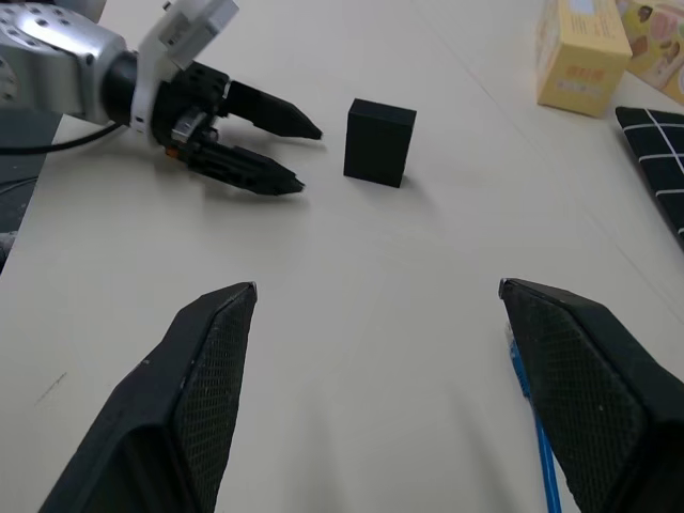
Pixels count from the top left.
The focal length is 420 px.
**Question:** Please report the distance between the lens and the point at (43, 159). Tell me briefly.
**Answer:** It's roughly 32.0 cm from the lens.

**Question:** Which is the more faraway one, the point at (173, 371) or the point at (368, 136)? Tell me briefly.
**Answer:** I think the point at (368, 136).

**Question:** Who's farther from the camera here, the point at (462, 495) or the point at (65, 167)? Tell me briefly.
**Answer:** I think the point at (65, 167).

